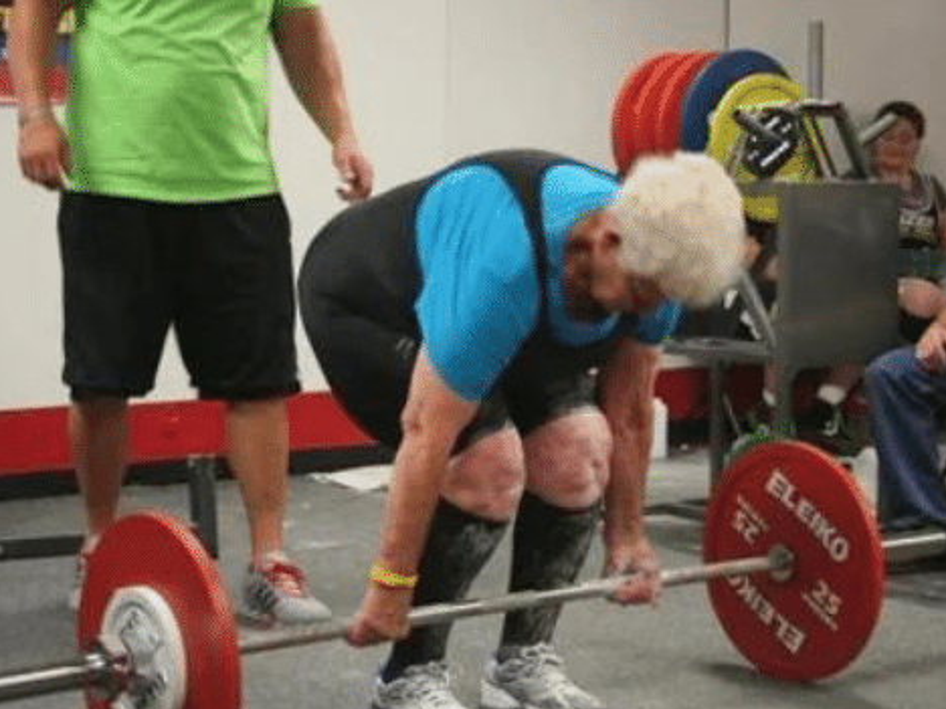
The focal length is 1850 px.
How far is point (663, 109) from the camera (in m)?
4.754
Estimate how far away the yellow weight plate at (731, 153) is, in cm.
453.5
